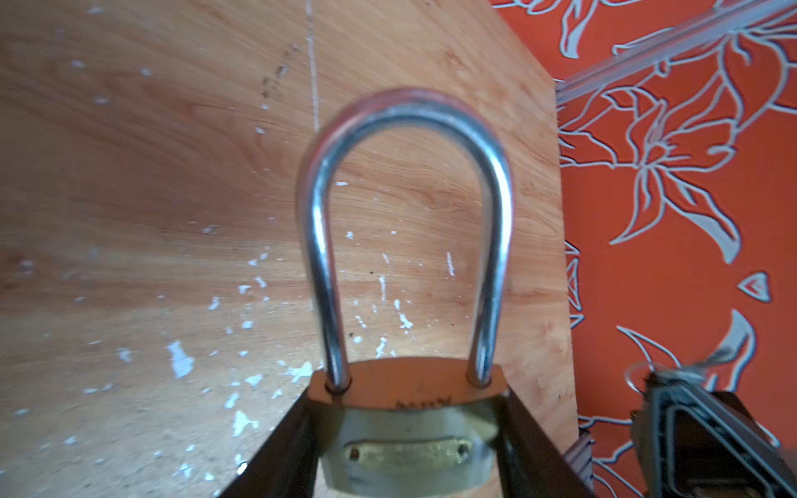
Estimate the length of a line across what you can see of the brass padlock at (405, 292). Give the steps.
Physical size ≈ 4.5 cm
Opposite edges: (314, 297), (502, 287)
Size in pixels = sqrt((502 - 314)^2 + (297 - 287)^2) = 188 px
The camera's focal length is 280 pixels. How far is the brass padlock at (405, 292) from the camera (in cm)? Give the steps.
Depth = focal length * physical size / size in pixels = 280 * 4.5 / 188 = 6.7 cm
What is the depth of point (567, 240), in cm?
66.7
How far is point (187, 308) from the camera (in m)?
0.169
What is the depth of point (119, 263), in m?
0.152
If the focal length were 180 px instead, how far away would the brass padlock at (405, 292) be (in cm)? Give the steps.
Depth = focal length * physical size / size in pixels = 180 * 4.5 / 188 = 4.3 cm
